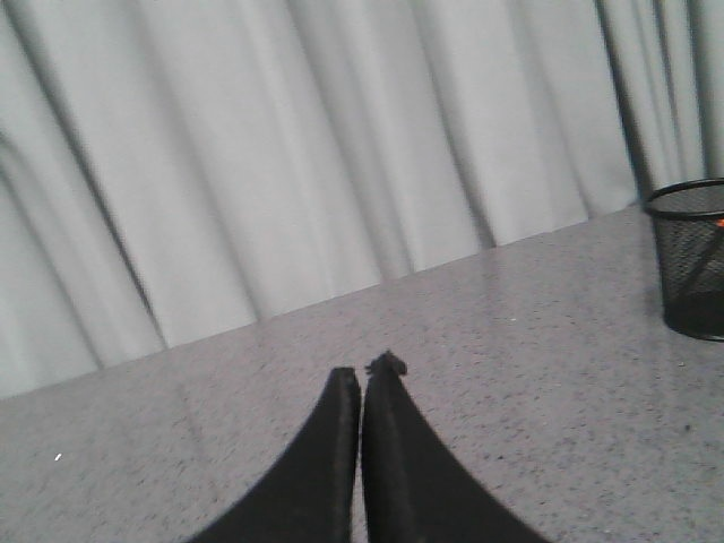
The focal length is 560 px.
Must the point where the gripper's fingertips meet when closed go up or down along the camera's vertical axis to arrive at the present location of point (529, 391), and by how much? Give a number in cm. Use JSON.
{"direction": "down", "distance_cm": 6.7}

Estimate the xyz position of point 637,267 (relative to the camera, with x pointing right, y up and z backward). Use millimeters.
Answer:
(268, -18, -548)

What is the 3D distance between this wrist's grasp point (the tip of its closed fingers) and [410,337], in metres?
0.409

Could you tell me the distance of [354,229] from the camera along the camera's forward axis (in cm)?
65.4

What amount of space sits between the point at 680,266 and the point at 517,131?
0.319 m

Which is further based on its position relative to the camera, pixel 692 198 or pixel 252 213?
pixel 252 213

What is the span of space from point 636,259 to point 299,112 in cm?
38.0

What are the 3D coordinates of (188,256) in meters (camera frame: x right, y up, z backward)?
(-0.192, -0.008, -0.614)

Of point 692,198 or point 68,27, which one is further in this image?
point 68,27

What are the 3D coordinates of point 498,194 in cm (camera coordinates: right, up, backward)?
(16.9, 6.9, -69.8)

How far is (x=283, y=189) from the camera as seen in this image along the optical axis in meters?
0.638

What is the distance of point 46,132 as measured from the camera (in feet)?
1.813

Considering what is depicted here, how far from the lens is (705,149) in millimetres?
796

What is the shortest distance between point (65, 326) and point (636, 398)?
0.551 m

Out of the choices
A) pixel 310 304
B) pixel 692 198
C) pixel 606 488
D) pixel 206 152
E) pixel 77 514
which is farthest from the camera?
pixel 310 304

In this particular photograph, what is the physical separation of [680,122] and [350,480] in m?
0.834

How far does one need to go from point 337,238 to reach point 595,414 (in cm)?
36.2

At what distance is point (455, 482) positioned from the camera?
0.241 ft

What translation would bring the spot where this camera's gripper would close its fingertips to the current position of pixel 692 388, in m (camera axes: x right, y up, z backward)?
(0.208, -0.055, -0.239)

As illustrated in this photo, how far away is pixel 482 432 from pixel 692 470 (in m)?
0.118

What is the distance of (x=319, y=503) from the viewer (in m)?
0.068

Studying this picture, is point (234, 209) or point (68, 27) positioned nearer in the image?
point (68, 27)

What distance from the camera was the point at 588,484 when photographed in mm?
301

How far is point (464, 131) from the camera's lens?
26.89 inches

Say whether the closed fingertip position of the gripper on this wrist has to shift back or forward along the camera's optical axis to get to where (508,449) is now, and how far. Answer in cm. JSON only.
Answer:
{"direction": "forward", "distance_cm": 22.6}

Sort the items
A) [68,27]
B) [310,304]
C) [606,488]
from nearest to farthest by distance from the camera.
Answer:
[606,488] < [68,27] < [310,304]

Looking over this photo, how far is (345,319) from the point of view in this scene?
594 millimetres
